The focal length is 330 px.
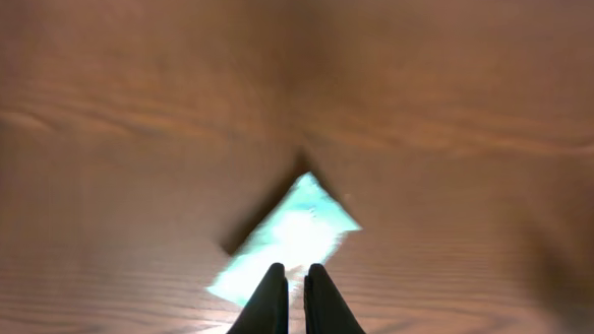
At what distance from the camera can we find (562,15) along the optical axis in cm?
39.4

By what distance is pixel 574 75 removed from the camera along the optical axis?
1.282 feet

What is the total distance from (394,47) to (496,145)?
0.159 metres

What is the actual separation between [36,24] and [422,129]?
390 millimetres

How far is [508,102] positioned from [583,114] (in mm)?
101

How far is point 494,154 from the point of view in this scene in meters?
0.366

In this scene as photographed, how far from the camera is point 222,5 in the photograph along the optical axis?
32.8 centimetres

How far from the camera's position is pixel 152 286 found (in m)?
0.301

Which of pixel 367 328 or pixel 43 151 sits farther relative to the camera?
pixel 367 328

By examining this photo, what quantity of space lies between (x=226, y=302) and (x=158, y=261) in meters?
0.074

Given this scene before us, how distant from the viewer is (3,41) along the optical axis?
295 mm

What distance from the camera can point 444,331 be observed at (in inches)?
13.55

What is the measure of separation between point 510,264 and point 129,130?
41.9 centimetres

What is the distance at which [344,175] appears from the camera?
1.108 ft

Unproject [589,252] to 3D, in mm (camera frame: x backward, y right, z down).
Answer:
(-377, 335, 98)

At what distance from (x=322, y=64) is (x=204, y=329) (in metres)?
0.284

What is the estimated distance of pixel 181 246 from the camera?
12.13 inches

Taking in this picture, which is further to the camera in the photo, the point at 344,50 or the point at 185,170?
the point at 344,50

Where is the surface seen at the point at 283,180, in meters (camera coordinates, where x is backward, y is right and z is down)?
(-0.327, -0.014, 0.013)

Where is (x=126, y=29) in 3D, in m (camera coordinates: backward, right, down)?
(-0.312, -0.163, -0.131)
